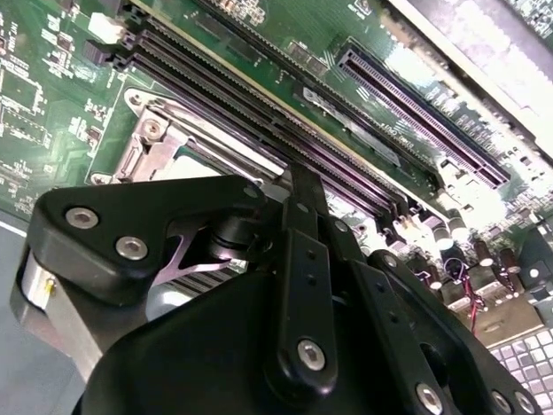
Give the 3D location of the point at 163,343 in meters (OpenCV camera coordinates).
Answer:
(-0.019, 0.023, 0.060)

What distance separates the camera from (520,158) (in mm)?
154

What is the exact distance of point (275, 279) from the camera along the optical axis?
0.09 meters

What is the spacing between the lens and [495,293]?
0.19m

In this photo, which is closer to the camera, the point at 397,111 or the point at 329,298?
the point at 329,298

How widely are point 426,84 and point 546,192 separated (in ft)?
0.28

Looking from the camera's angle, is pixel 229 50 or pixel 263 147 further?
pixel 263 147

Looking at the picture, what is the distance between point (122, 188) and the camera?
0.09 metres

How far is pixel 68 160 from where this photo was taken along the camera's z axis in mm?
180

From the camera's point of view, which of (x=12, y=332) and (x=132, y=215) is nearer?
(x=132, y=215)

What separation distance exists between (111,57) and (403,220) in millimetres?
140

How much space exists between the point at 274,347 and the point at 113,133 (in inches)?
5.58

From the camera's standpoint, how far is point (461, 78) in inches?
2.63

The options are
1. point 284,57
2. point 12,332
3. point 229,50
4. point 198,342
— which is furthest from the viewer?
point 12,332

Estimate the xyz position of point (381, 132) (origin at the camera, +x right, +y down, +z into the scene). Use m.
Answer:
(0.045, -0.032, 0.149)

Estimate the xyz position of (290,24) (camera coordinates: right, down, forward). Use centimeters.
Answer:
(0.5, -6.7, 12.7)

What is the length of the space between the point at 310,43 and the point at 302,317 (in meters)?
0.10

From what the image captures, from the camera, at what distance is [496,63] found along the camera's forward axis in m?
0.06

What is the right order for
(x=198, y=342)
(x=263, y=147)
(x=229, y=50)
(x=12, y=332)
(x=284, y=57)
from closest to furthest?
(x=198, y=342) < (x=229, y=50) < (x=284, y=57) < (x=263, y=147) < (x=12, y=332)

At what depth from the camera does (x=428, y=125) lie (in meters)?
0.14

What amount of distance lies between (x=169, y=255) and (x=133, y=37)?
3.20 inches

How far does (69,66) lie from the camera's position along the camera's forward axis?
0.15 m

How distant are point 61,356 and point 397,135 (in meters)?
0.20
